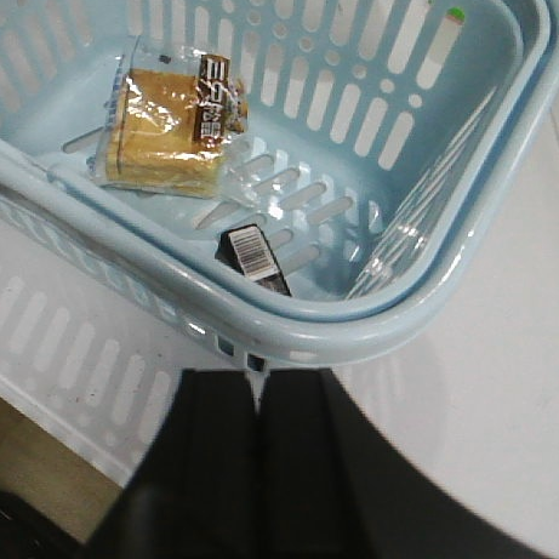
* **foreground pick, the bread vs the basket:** basket
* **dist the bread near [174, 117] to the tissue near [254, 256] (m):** 0.117
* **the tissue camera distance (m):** 0.341
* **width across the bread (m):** 0.084
